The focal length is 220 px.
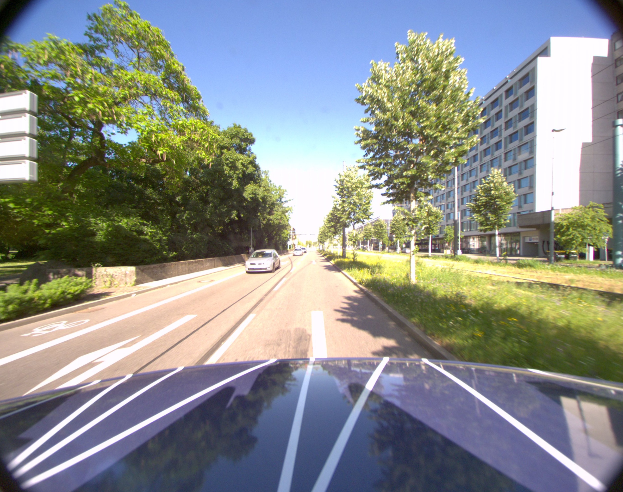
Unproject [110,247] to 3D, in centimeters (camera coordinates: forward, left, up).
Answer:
(947, 874, 5)

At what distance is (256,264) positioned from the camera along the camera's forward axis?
1300 centimetres

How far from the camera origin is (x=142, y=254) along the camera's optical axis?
10.7m

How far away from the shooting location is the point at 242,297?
7635 mm

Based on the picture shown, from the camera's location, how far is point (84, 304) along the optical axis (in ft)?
22.2

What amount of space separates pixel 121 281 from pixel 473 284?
13.3 m

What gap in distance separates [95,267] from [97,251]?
653 mm

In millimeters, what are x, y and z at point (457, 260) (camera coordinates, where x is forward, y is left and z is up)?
(19335, -12806, -1031)

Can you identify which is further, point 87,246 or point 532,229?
point 532,229

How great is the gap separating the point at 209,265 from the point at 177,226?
653 centimetres

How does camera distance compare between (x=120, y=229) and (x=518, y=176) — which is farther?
(x=518, y=176)

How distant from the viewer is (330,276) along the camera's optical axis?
11746 mm

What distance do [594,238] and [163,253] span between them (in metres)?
40.4

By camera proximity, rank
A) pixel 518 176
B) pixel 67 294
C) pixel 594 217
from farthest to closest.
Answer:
pixel 518 176
pixel 594 217
pixel 67 294

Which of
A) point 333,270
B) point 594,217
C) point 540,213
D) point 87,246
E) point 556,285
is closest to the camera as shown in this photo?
point 556,285

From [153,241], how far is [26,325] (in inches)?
268

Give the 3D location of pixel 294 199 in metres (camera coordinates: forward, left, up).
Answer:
(47.75, 3.97, 10.78)

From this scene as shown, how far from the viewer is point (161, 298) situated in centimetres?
785

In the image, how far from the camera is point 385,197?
7.99 metres

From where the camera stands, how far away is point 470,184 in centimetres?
4858

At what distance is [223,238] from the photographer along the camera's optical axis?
24.6 meters

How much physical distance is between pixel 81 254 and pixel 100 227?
127cm

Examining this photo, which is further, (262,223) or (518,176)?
(518,176)
